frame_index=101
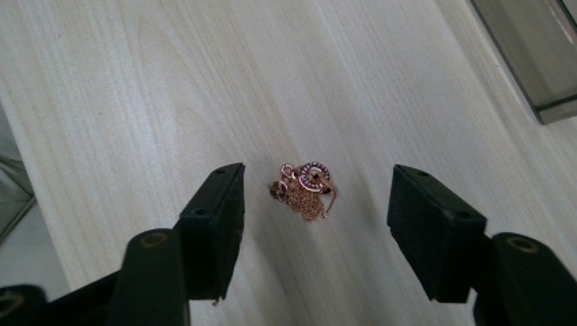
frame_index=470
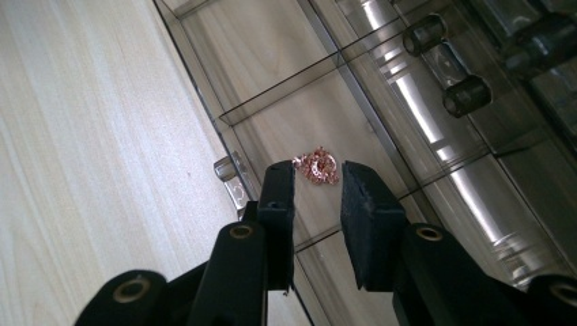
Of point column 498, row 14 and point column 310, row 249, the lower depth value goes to point column 498, row 14.
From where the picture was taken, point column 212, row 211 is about 15 cm away.
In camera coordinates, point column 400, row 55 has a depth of 15 cm.
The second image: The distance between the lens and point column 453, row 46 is 10 cm.
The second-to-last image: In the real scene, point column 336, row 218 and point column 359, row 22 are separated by 8 cm, point to point.
